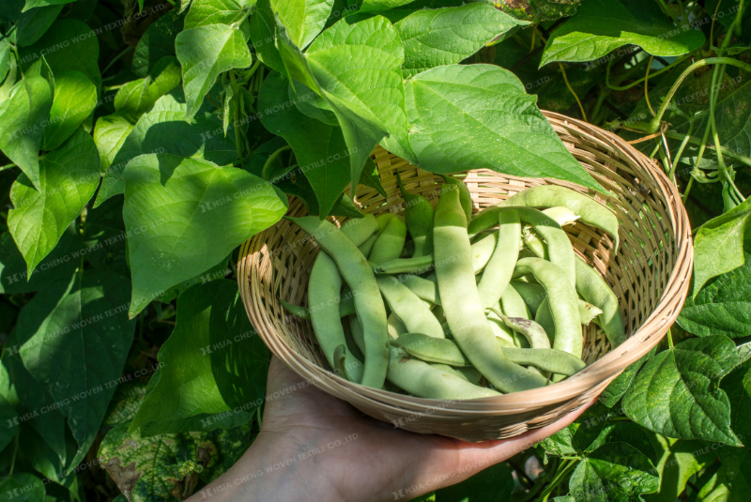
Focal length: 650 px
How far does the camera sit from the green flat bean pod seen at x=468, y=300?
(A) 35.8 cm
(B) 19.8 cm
A
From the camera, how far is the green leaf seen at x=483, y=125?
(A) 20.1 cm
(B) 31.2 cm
B
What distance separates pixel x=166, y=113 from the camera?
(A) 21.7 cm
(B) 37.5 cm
B
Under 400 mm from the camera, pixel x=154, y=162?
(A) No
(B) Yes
B
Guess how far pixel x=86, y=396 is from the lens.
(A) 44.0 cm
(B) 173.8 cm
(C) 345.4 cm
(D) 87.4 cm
A
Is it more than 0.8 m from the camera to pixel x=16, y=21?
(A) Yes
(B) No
B
